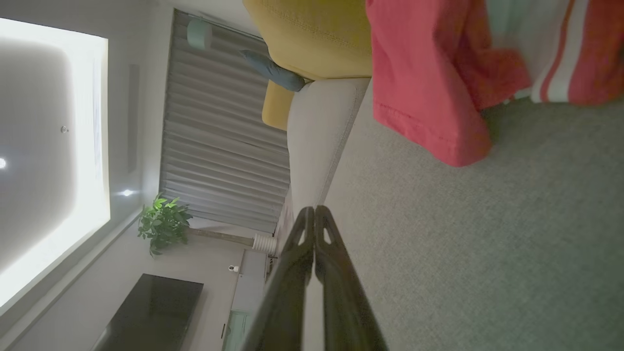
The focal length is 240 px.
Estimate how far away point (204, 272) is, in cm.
323.3
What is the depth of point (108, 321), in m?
2.374
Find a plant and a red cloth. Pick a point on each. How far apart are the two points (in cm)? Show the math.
Plant: pixel (165, 217), depth ≈ 334.9 cm
Red cloth: pixel (442, 77), depth ≈ 12.0 cm
Offset in the image plane ≈ 216.0 cm
Depth offset = 334.9 − 12.0 = 322.9 cm
Distance = √(offset in the image plane² + depth offset²) = √(216.0² + 322.9²) = 388.5 cm
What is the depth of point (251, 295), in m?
2.726
